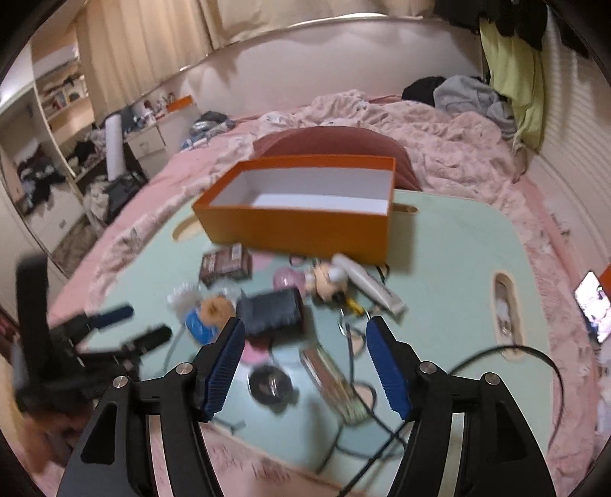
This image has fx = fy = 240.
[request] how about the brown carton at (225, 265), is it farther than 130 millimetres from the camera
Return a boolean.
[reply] true
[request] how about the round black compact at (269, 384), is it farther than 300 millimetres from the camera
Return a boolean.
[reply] false
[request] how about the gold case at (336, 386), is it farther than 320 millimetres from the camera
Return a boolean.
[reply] false
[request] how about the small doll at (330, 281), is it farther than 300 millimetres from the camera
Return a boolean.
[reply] false
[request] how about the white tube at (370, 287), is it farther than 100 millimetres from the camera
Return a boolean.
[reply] true
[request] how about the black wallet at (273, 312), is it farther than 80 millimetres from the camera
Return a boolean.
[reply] true
